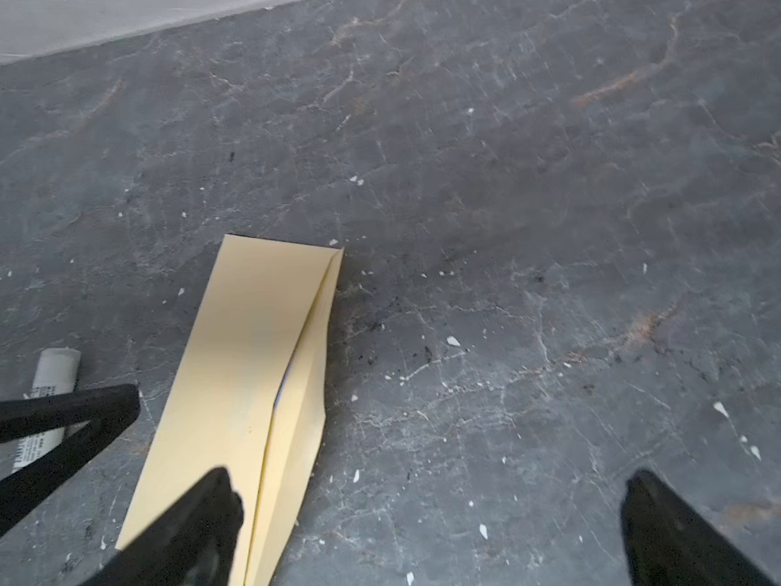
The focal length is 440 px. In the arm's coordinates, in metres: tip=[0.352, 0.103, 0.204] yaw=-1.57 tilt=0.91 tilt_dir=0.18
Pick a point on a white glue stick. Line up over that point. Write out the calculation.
White glue stick: at (58, 361)
Where the gripper would land: (498, 461)
Gap right in the image ≈ -0.340 m
Gap up in the image ≈ 0.067 m
Image right, in the arm's axes = (cos(yaw), sin(yaw)) = (cos(-1.57), sin(-1.57)) = (0.001, -1.000)
Image up, in the arm's axes = (-sin(yaw), cos(yaw)) = (1.000, 0.001)
Move = gap right · image right + gap up · image up = -0.340 · (0.001, -1.000) + 0.067 · (1.000, 0.001) = (0.067, 0.340) m
New position = tip + move = (0.352, 0.103) + (0.067, 0.340) = (0.419, 0.443) m
Distance to move = √(0.067² + 0.340²) = 0.347 m
Lined up already (within 0.02 m)? 0.347 ≥ 0.02, so no
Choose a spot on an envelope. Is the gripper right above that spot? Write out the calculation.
Envelope: at (244, 410)
Where the gripper would land: (498, 461)
Gap right in the image ≈ -0.180 m
Gap up in the image ≈ 0.032 m
Image right, in the arm's axes = (cos(yaw), sin(yaw)) = (cos(-1.57), sin(-1.57)) = (0.001, -1.000)
Image up, in the arm's axes = (-sin(yaw), cos(yaw)) = (1.000, 0.001)
Move = gap right · image right + gap up · image up = -0.180 · (0.001, -1.000) + 0.032 · (1.000, 0.001) = (0.032, 0.180) m
New position = tip + move = (0.352, 0.103) + (0.032, 0.180) = (0.384, 0.283) m
Distance to move = √(0.032² + 0.180²) = 0.183 m
Lined up (within 0.02 m)? 0.183 ≥ 0.02, so no
